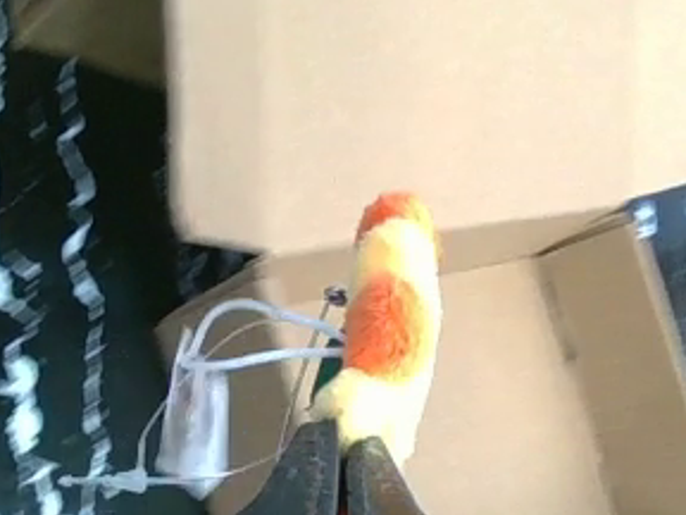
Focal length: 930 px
**Question:** what is distance of the spot at 163,132 to the camera
[centimeters]
**Answer:** 35.7 centimeters

**Question:** Of the spot at 544,447 and the spot at 191,380, which lies nearer to the camera?
**Answer:** the spot at 191,380

**Question:** What's the z-distance of the spot at 308,475 from the camera, in centimeters?
**Answer:** 11.4 centimeters

**Question:** Which one is closer to the lens, the spot at 146,115 or the spot at 251,373, in this image?
**Answer:** the spot at 251,373

**Question:** Tell me the distance from the viewpoint to the spot at 206,158. [centimeters]
**Answer:** 26.4 centimeters

**Question:** what is distance between the spot at 146,115 and the spot at 544,447
[centimeters]
**Answer:** 25.9 centimeters

